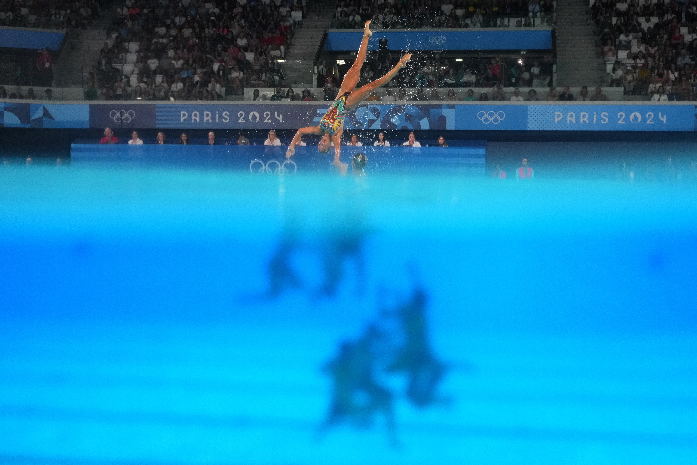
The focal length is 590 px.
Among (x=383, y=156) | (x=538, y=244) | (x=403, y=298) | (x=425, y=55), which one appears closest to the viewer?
(x=403, y=298)

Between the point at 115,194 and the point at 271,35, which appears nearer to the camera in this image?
the point at 115,194

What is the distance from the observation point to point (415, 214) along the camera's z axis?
7426mm

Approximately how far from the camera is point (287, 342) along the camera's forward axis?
3.55 m

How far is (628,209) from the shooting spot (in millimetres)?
8148

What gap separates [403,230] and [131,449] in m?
4.24

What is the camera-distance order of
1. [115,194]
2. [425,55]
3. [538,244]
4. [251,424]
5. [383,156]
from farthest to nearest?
[425,55]
[383,156]
[115,194]
[538,244]
[251,424]

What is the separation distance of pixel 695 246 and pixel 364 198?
4.52m

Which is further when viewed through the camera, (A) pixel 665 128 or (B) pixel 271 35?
(B) pixel 271 35

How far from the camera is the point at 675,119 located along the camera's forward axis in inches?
693

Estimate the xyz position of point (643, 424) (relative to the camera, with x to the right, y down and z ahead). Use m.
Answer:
(1.35, 0.88, 2.72)

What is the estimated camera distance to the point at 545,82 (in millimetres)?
18125

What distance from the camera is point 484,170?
1467 cm

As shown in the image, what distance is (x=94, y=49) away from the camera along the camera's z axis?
22500mm

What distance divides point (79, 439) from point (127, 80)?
1904 cm

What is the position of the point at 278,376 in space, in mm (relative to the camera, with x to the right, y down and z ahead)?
(-373, 761, 3139)

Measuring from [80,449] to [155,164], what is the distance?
1291 cm

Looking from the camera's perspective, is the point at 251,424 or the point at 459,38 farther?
the point at 459,38

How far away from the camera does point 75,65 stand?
64.3ft

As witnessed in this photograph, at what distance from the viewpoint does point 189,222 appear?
6.88m

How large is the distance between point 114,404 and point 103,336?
833 millimetres

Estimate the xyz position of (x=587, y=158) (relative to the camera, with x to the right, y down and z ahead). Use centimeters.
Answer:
(783, -241, 1938)

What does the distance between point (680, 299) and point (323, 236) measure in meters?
3.22
